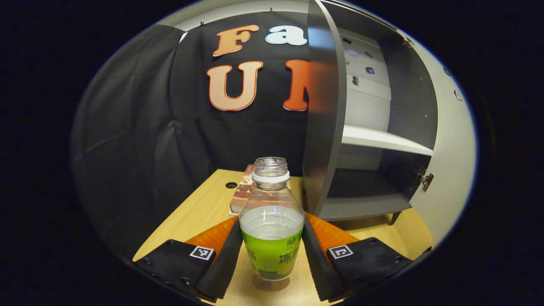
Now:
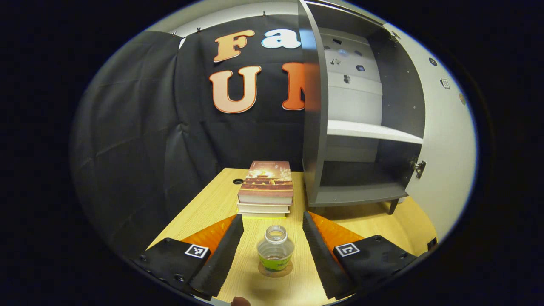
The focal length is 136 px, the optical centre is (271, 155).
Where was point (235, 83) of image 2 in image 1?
[234, 78]
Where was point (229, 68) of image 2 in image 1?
[229, 63]
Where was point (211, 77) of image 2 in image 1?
[208, 72]
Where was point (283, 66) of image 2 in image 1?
[287, 63]
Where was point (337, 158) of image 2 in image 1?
[339, 164]
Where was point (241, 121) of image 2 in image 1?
[238, 120]
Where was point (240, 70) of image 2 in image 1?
[240, 66]
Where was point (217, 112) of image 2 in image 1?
[213, 109]
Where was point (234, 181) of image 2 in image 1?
[227, 184]
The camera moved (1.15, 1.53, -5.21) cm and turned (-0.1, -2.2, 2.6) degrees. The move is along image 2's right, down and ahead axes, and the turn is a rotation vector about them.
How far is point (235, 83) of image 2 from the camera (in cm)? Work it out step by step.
In image 1: (234, 78)
Lens distortion: too large to triangulate
Depth ~ 64.6 cm
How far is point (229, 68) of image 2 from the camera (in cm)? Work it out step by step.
In image 1: (229, 63)
Lens distortion: too large to triangulate
Depth ~ 61.1 cm
